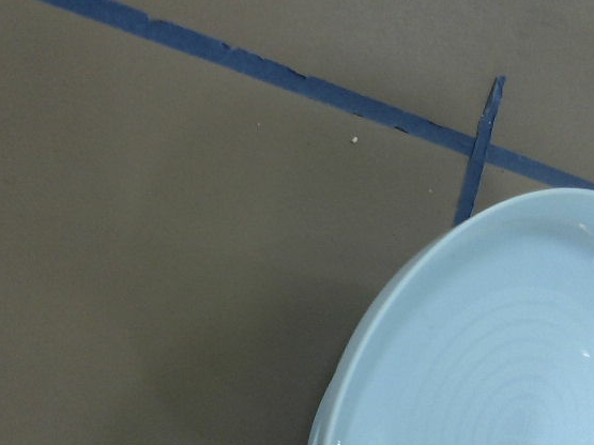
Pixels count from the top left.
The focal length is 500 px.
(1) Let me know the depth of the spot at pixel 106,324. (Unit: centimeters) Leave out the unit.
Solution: 19.1
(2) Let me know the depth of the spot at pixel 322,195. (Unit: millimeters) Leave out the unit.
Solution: 223
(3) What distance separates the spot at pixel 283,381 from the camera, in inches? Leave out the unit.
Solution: 8.6
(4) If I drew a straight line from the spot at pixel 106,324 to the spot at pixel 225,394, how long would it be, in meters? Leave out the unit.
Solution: 0.057
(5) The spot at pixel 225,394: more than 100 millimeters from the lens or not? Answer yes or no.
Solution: Yes.
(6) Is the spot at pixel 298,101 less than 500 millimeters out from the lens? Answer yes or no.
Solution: Yes.
